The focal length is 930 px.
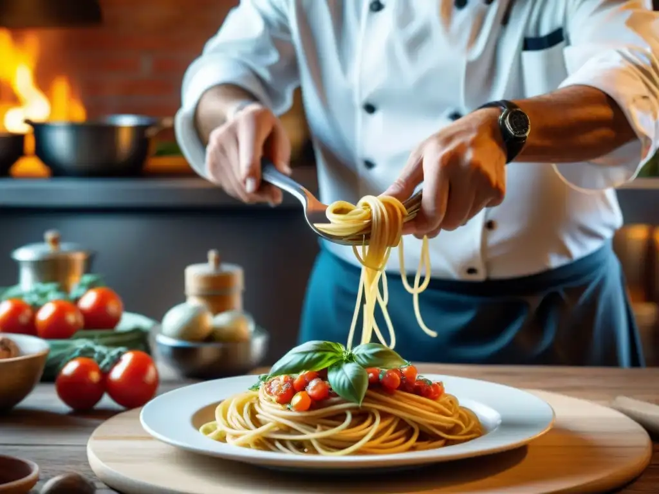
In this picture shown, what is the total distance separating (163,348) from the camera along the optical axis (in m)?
1.47

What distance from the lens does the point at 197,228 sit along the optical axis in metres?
3.13

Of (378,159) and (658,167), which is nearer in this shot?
(378,159)

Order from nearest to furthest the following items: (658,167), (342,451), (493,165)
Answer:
(342,451) → (493,165) → (658,167)

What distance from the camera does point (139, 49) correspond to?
3.59 metres

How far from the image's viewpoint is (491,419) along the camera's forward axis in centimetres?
114

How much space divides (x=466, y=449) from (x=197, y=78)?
113 cm

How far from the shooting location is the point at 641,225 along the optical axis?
2959 millimetres

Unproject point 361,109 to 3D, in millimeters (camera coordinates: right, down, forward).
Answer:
(61, -259, 1763)

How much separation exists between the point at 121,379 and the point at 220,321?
0.23 m

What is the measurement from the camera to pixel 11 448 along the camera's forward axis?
1115 mm

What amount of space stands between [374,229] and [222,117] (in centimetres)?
65

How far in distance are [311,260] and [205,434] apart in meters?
2.04

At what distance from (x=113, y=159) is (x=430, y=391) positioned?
6.30 ft

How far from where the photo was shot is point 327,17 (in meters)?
1.76

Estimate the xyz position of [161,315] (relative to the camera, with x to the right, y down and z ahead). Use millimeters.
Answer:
(-580, 237, 3230)

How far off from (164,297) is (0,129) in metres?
1.00

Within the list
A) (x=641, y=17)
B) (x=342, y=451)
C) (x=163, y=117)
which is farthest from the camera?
(x=163, y=117)

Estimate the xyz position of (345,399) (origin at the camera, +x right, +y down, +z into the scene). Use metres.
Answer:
(0.02, 0.18, 1.08)

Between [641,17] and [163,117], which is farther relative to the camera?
[163,117]

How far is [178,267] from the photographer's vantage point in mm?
3193

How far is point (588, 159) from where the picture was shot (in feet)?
4.62
